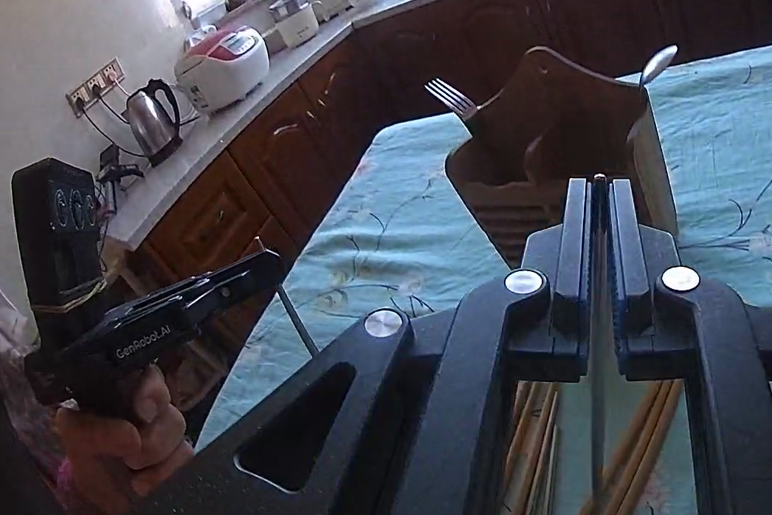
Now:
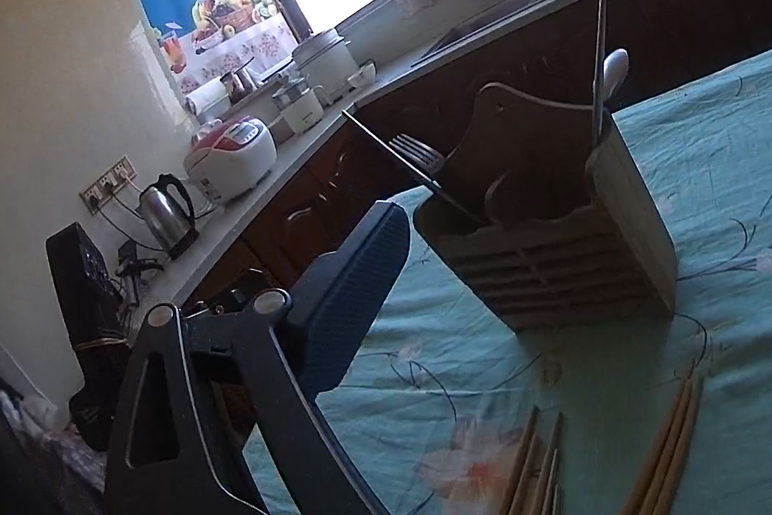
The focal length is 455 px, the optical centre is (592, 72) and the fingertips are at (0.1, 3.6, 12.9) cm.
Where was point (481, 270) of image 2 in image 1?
[503, 219]
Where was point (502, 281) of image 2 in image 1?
[522, 231]
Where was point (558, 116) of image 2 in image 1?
[601, 88]
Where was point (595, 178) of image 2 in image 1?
[633, 151]
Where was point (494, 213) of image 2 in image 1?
[529, 170]
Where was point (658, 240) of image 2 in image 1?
[668, 210]
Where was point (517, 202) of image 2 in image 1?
[547, 160]
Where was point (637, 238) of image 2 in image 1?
[655, 207]
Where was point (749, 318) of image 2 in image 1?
[739, 292]
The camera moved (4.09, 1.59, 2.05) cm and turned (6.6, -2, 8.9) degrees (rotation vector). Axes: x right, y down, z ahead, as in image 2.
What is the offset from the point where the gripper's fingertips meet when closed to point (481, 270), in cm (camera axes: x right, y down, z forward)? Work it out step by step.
Match in image 1: (503, 219)
Lens distortion: too large to triangulate
Depth by eye ≈ 28.1 cm
Right of the camera ≈ -7.5 cm
Down from the camera ≈ 13.4 cm
Offset = (right, down, depth) - fingertips = (-7.5, 13.4, 28.1) - (0.1, 3.6, 12.9) = (-7.6, 9.8, 15.2) cm
Between the fingers? no
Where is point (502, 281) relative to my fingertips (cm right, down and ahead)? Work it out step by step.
Match in image 1: (522, 231)
Lens distortion: too large to triangulate
Depth by eye ≈ 28.1 cm
Right of the camera ≈ -6.1 cm
Down from the camera ≈ 14.2 cm
Offset = (right, down, depth) - fingertips = (-6.1, 14.2, 28.1) - (0.1, 3.6, 12.9) = (-6.2, 10.6, 15.2) cm
Between the fingers? no
